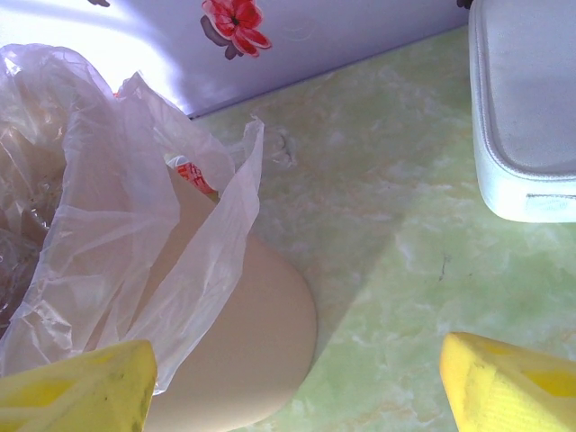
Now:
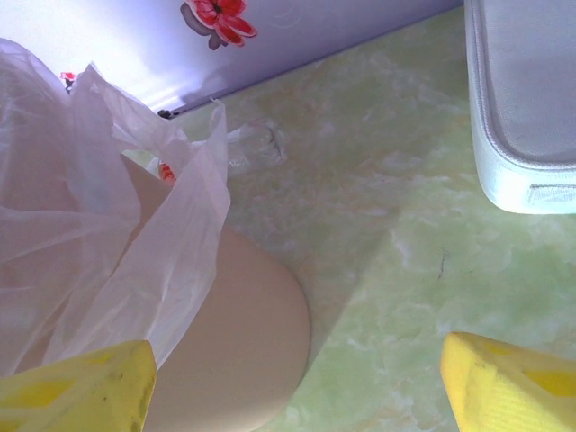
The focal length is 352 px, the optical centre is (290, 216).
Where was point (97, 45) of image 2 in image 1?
[119, 52]
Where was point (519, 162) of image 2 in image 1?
[516, 172]
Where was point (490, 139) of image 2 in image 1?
[490, 150]
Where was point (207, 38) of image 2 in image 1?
[224, 48]
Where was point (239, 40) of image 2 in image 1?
[254, 51]
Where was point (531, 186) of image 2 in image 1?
[527, 195]
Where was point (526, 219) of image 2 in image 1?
[522, 226]
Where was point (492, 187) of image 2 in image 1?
[491, 196]
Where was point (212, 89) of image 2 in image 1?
[225, 97]
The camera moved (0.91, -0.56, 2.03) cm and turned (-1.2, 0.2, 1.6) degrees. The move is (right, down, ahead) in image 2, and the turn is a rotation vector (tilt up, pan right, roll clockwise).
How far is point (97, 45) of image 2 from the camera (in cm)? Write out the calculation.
Same point in image 1: (119, 52)
Lens distortion: small
With the camera's turn undone = (119, 52) rotated by (1.2, -0.2, -1.6) degrees = (111, 48)
Shift in x = 111 - 97 = 14 px
Pixels from centre = 111 - 290 = -179 px
Depth = (focal length * move right - pixels from centre * move ahead) / shift = (352 * 0.91 - (-179) * 2.03) / 14 = (320.32 - (-363.37)) / 14 = 683.69 / 14 = 48.8 cm
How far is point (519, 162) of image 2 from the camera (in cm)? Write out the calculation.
Same point in image 1: (516, 172)
Lens distortion: small
With the camera's turn undone = (516, 172) rotated by (1.2, -0.2, -1.6) degrees = (514, 158)
Shift in x = 514 - 519 = -5 px, too small to triangulate
Depth by eye ≈ 22.8 cm
